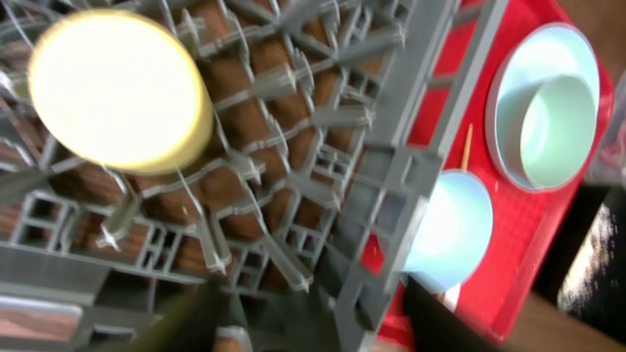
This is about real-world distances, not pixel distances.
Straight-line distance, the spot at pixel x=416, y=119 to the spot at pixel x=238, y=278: 20.4 centimeters.
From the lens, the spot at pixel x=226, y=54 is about 23.2 centimeters away.
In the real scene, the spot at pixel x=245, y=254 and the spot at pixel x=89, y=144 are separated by 16.8 centimeters, point to point.
